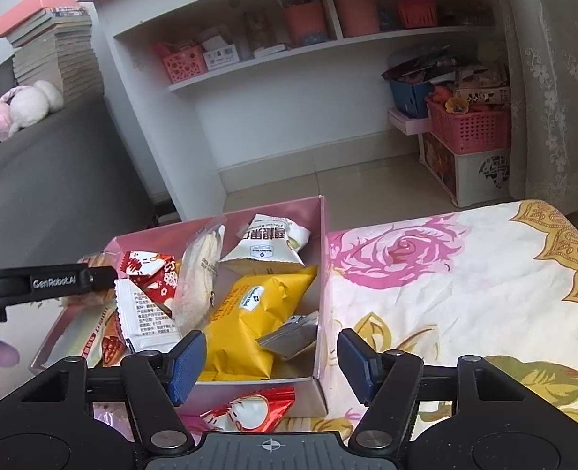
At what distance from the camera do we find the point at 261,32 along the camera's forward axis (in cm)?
88.9

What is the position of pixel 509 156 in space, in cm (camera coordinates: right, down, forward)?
(58.4, -21.3, 77.8)

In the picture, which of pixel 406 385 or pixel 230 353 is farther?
pixel 230 353

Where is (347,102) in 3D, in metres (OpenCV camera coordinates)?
(0.196, -0.444, 1.101)

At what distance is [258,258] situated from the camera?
28.7 cm

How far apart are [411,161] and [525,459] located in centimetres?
119.9

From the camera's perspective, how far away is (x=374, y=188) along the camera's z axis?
3.478 ft

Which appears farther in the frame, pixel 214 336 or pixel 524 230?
pixel 524 230

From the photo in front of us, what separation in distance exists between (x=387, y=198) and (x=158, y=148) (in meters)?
0.646

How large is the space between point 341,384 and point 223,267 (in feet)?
0.465

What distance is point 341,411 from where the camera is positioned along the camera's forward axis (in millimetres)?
199

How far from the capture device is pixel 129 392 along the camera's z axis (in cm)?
6.8

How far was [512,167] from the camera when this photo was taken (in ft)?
2.322

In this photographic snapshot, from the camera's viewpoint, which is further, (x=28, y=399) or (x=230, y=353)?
(x=230, y=353)

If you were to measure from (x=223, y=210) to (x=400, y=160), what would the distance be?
25.00 inches

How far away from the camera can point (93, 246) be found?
2.661ft

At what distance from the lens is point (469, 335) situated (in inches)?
8.50
